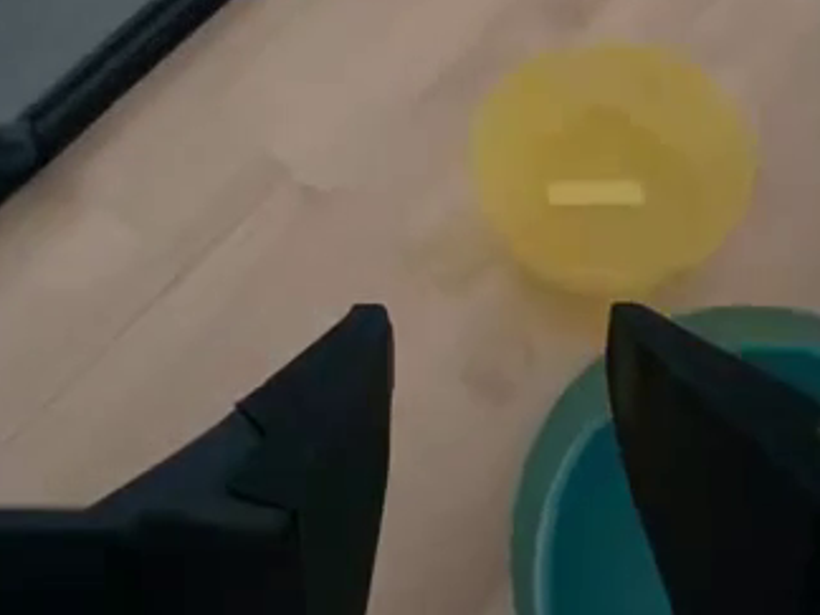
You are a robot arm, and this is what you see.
The up/down offset of the blue bowl located at x=588, y=590 from the tool axis, in the gripper frame, is 7 inches down.
Compared with the fingertips, the yellow bowl located at x=616, y=158 sits off to the side by 3 inches to the right.
The lateral correction needed for the blue bowl located at x=588, y=590 is to the right.
From the lens, the blue bowl located at x=588, y=590 is about 11 inches away.
